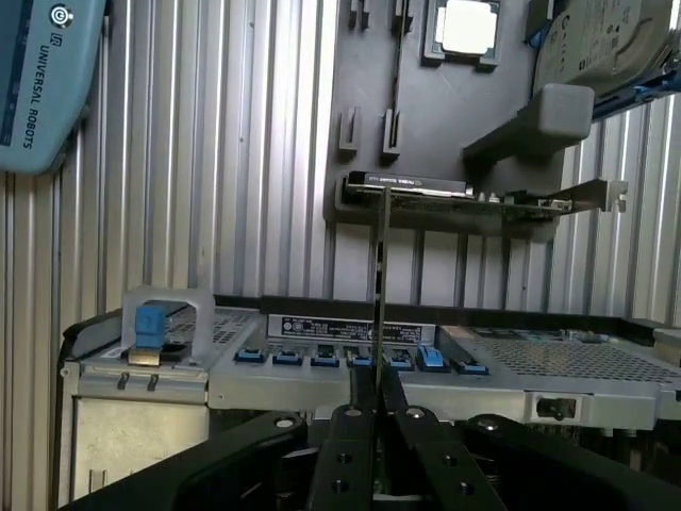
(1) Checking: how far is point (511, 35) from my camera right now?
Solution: 357 mm
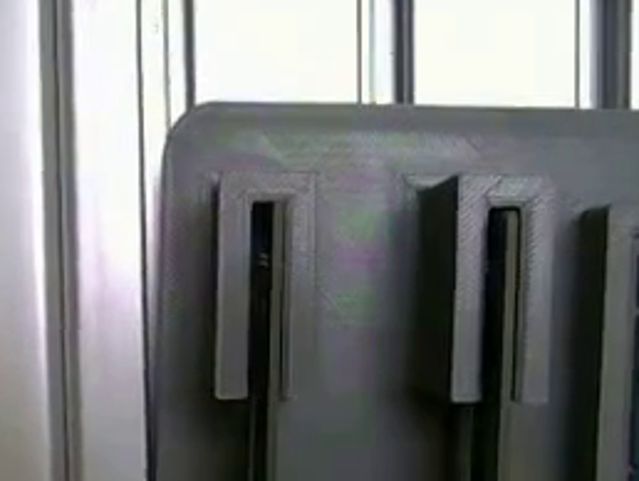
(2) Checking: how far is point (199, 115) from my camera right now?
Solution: 173 mm
